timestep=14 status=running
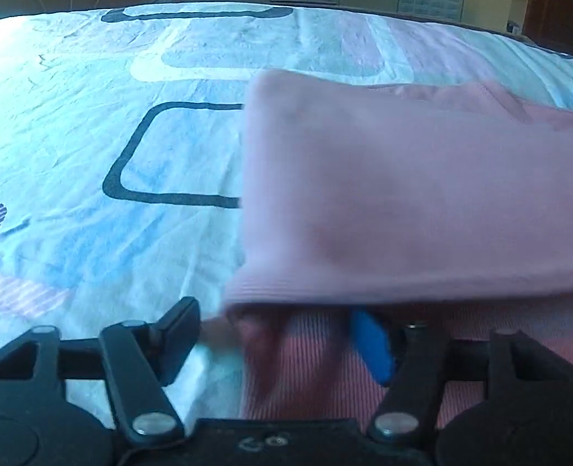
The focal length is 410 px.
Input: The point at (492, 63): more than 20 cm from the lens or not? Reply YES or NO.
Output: YES
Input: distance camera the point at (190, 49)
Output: Depth: 35.7 cm.
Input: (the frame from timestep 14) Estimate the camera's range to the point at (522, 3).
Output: Approximately 219.7 cm.
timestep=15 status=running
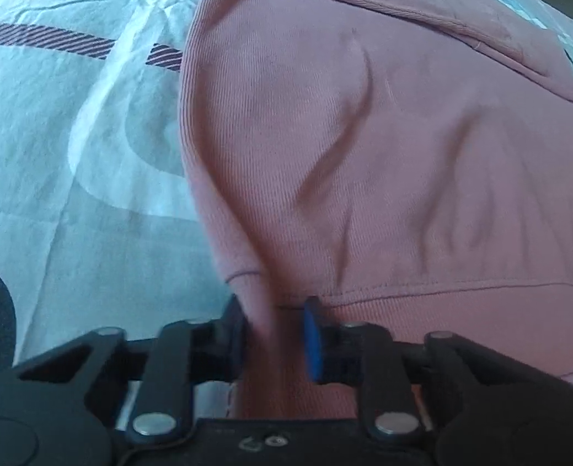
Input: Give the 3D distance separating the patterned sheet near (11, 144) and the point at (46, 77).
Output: approx 4.9 cm
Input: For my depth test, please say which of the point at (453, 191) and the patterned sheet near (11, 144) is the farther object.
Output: The point at (453, 191) is the more distant one.
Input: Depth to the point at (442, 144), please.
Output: I'd estimate 24.8 cm.
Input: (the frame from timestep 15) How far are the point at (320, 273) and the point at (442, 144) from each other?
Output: The distance is about 13.5 cm.
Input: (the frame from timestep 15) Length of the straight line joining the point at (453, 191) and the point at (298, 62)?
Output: Estimated: 12.6 cm.
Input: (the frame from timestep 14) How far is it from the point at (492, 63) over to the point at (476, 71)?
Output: ~4.4 cm
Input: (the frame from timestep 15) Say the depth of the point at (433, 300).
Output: It's 18.5 cm away.
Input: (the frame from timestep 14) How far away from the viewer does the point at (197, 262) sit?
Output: That's 18.7 cm.
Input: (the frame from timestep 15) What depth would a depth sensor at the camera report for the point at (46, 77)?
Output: That's 17.9 cm.
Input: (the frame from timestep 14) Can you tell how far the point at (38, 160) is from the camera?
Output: 23.7 cm, roughly.
